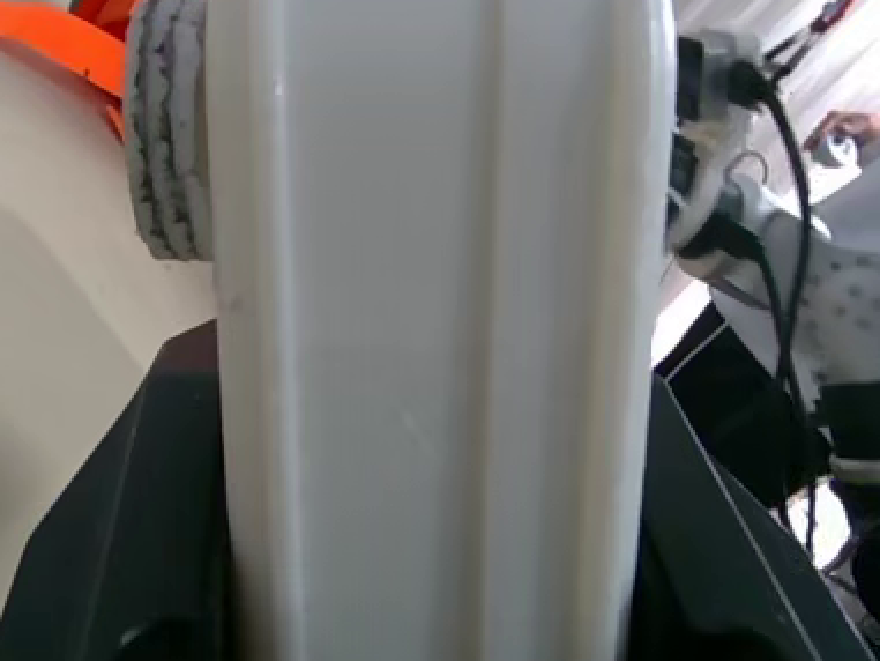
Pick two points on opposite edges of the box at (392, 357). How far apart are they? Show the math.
Physical size ≈ 2.8 cm
Edge pixels: (220, 357), (647, 357)
Size in pixels = 647 - 220 = 427 px
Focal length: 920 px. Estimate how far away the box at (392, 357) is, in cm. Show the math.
Distance = focal length × physical size / size in pixels = 920 × 2.8 / 427 = 6.0 cm
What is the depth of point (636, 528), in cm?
6.1
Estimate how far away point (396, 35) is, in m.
0.059
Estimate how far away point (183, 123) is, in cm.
6.6
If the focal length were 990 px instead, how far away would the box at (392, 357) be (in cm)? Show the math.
Distance = focal length × physical size / size in pixels = 990 × 2.8 / 427 = 6.5 cm
